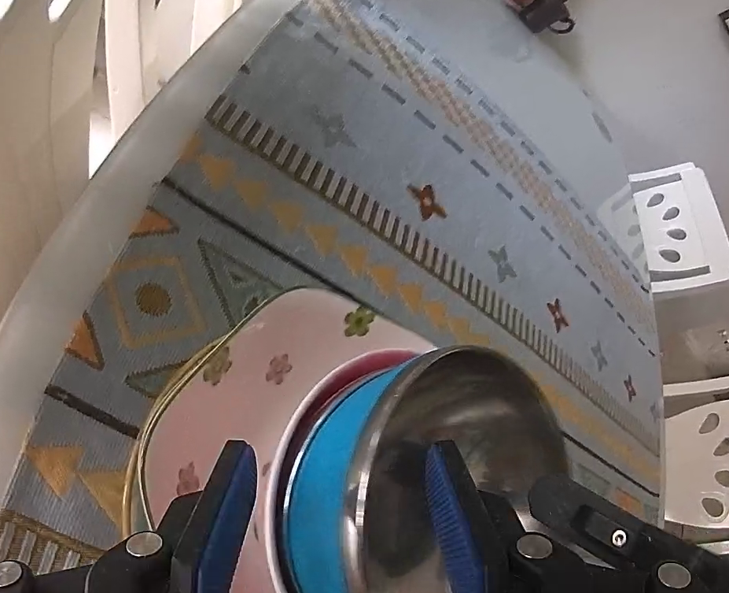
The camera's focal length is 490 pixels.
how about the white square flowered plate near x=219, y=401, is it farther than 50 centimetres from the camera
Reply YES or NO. NO.
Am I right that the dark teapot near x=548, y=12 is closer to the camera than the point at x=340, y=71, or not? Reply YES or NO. NO.
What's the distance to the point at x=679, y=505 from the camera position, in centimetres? About 75 centimetres.
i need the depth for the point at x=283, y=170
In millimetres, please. About 309 millimetres.
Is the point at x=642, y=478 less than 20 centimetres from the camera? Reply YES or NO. NO.
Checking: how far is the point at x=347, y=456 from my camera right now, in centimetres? About 12 centimetres.
